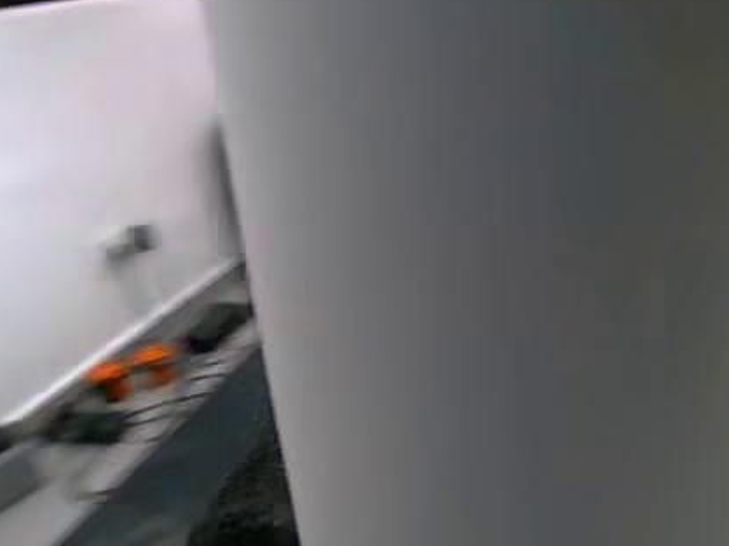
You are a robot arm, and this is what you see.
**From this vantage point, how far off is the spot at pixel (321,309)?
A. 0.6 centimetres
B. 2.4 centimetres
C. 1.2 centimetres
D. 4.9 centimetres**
D. 4.9 centimetres

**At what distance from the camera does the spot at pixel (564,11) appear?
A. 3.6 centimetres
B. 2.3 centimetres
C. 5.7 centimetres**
A. 3.6 centimetres

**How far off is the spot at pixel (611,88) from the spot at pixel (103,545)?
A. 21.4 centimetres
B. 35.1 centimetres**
B. 35.1 centimetres

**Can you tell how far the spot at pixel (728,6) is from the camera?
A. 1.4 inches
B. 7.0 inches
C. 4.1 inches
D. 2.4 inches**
A. 1.4 inches

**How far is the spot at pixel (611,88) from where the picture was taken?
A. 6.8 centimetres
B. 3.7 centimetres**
B. 3.7 centimetres

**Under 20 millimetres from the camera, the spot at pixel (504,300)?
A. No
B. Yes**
A. No

